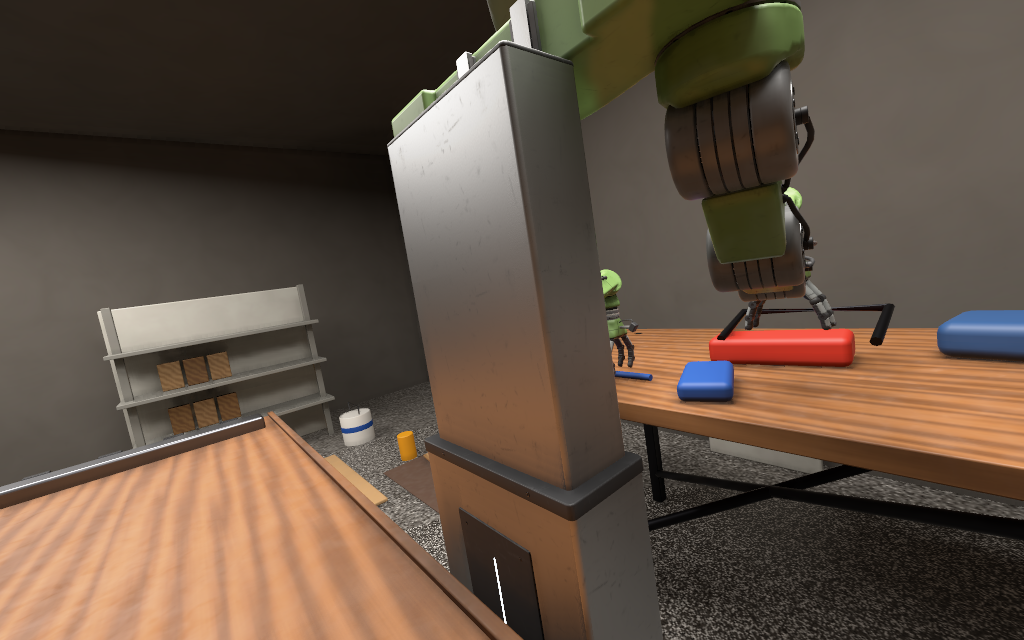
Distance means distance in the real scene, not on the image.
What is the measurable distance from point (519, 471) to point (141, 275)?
15.688 ft

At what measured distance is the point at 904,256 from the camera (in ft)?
5.682

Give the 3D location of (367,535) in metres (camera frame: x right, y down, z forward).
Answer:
(-0.224, 0.334, 0.630)

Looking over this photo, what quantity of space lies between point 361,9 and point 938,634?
3.835m

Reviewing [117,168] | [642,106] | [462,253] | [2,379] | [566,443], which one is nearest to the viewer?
[566,443]

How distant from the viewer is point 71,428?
343.7 centimetres

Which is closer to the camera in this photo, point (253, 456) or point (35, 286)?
point (253, 456)

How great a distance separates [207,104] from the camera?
334.6 centimetres

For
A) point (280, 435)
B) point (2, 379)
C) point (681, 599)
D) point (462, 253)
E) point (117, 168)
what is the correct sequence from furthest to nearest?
point (117, 168)
point (2, 379)
point (681, 599)
point (280, 435)
point (462, 253)

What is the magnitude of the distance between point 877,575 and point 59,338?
17.986 ft

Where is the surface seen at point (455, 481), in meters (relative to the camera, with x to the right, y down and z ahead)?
(-0.072, 0.205, 0.516)

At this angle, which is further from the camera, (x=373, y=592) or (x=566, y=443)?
(x=373, y=592)

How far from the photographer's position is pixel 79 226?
11.447 ft

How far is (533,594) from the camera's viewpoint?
420 mm

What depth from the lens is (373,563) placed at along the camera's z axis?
1.841 feet

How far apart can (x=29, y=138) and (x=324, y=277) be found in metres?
2.461

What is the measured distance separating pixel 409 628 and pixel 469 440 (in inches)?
8.07

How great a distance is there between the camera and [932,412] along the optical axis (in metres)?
0.734

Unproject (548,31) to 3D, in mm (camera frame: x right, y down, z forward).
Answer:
(38, -297, 418)

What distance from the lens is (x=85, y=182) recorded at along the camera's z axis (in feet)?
11.538

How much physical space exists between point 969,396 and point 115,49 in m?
4.216

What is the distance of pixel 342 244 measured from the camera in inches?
191.25

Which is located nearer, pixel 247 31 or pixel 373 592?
pixel 373 592
